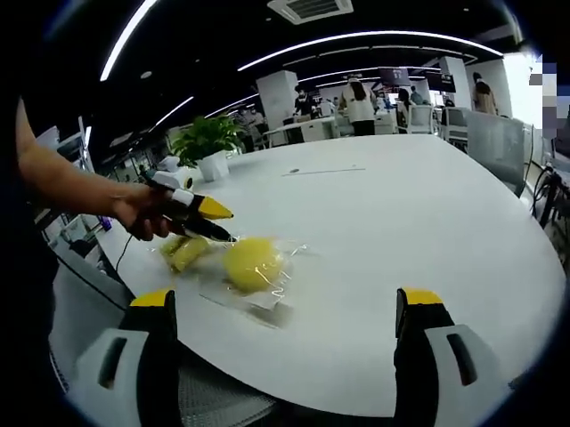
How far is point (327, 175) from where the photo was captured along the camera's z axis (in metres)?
0.546

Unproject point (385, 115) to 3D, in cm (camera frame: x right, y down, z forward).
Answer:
(160.5, -154.0, 246.3)

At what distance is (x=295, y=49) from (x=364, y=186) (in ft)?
15.034

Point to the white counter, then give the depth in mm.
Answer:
(402, 221), 281 mm

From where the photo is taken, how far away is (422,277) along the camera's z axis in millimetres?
179

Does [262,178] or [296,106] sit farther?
[296,106]

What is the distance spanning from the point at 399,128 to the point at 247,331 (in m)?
2.918

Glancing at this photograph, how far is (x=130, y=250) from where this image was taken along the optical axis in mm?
449

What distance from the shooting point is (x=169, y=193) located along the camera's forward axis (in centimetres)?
26.6

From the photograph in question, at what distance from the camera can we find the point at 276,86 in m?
4.972

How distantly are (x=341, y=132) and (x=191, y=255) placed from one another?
3283 millimetres

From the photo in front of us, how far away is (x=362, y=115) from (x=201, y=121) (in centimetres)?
226.1

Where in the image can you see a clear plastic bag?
[267,294]

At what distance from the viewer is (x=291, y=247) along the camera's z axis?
0.305m

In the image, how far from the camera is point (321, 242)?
0.980 feet

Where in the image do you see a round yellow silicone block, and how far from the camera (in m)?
[253,263], 0.231 m

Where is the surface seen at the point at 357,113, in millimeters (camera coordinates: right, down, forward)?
(989, -1342, 2230)

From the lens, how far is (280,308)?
0.683ft

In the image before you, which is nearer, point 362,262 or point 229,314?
point 229,314

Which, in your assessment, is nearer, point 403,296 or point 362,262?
point 403,296
